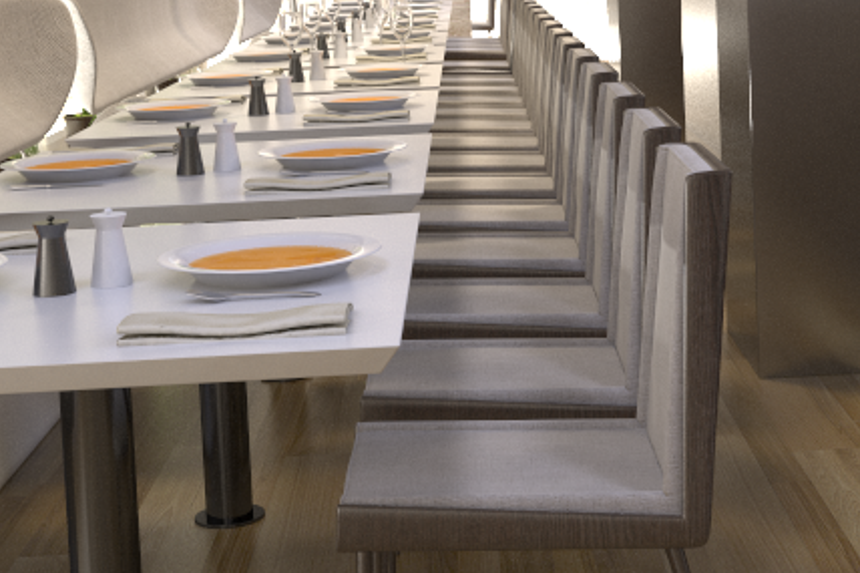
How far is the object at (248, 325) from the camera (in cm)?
221.5
